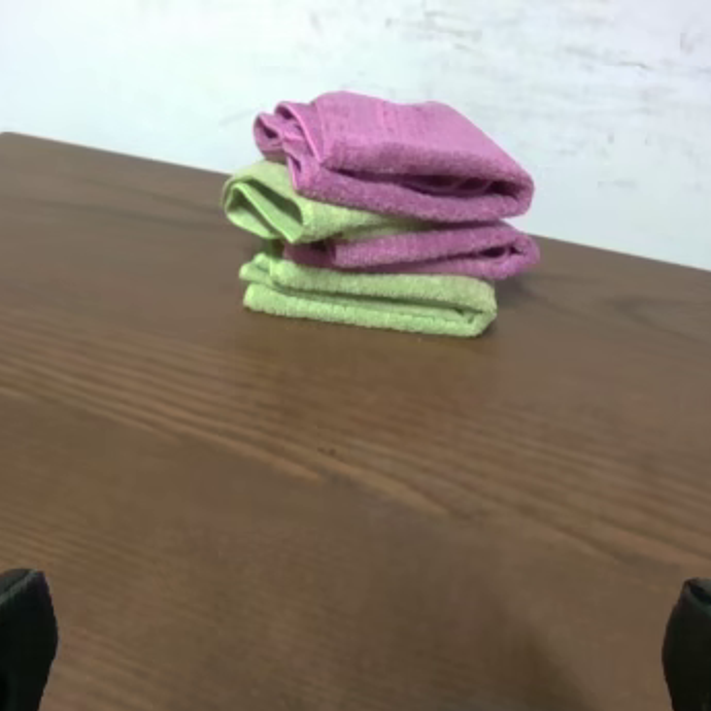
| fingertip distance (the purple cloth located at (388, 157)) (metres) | 0.313 |
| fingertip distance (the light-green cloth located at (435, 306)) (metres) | 0.344 |
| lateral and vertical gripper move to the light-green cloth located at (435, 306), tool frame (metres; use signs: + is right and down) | [0.050, 0.078] |
